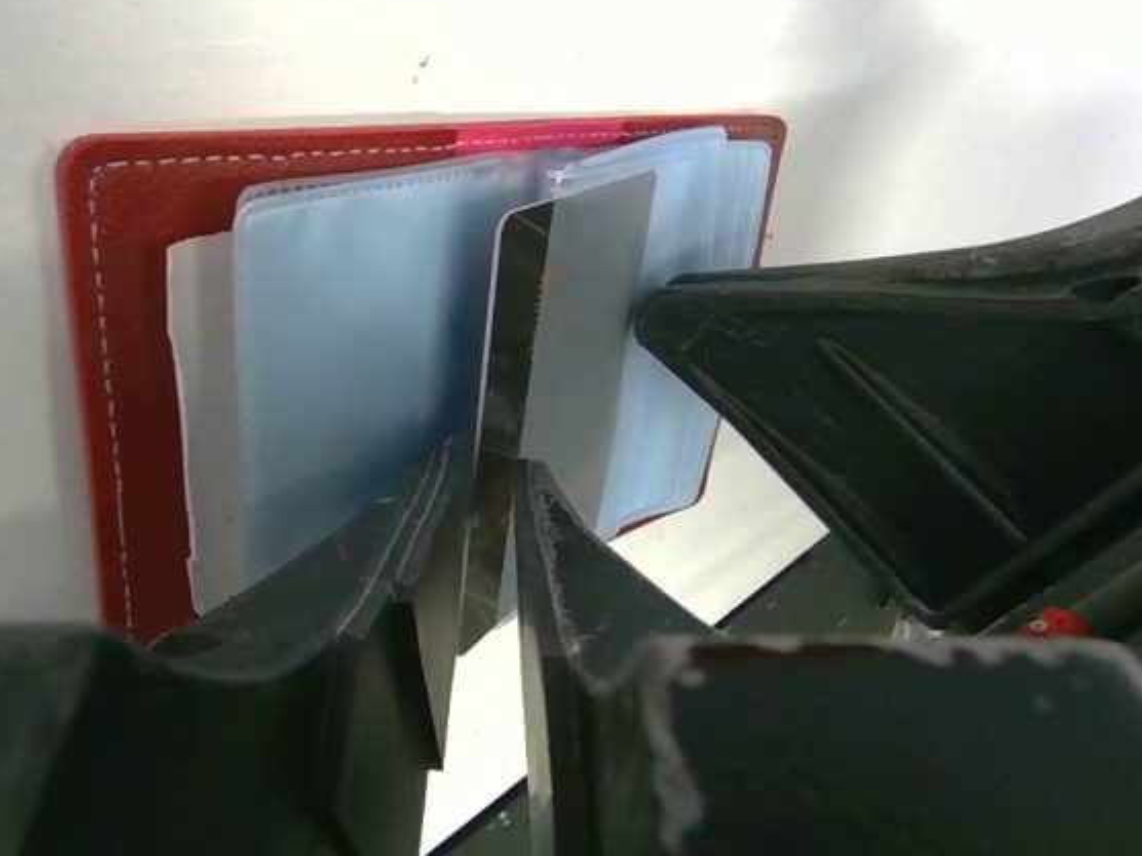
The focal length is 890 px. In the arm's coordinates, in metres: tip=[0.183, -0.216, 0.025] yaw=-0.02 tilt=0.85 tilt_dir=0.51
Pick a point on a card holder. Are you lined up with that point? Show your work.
Card holder: pixel (153, 187)
Going straight down, the gripper lands at: (460, 456)
Gap right in the image ≈ -0.039 m
Gap up in the image ≈ 0.053 m
Image right, in the arm's axes = (cos(yaw), sin(yaw)) = (cos(-0.02), sin(-0.02)) = (1.000, -0.020)
Image up, in the arm's axes = (-sin(yaw), cos(yaw)) = (0.020, 1.000)
Move = gap right × image right + gap up × image up = -0.039 × (1.000, -0.020) + 0.053 × (0.020, 1.000) = (-0.038, 0.054) m
Goal = tip + move = (0.183, -0.216) + (-0.038, 0.054) = (0.145, -0.162) m
Length of the move = √((-0.038)² + 0.054²) = 0.066 m
Lined up (within 0.02 m)? 0.066 ≥ 0.02, so no
